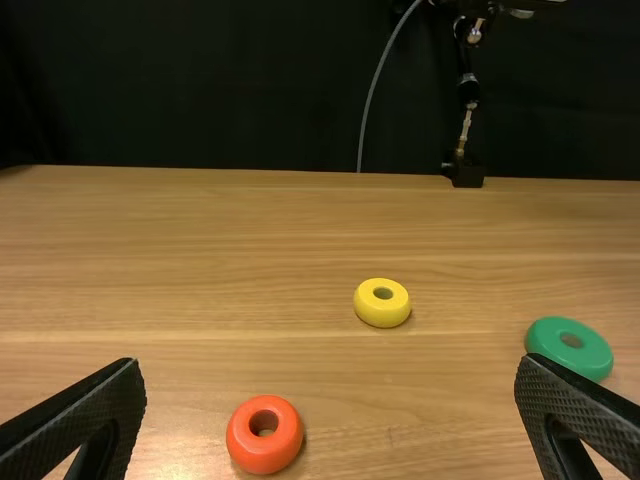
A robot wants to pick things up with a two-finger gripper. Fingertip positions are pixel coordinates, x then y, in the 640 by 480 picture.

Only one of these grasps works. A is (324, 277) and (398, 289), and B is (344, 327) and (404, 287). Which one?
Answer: B

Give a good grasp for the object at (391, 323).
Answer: [[340, 301], [421, 317]]

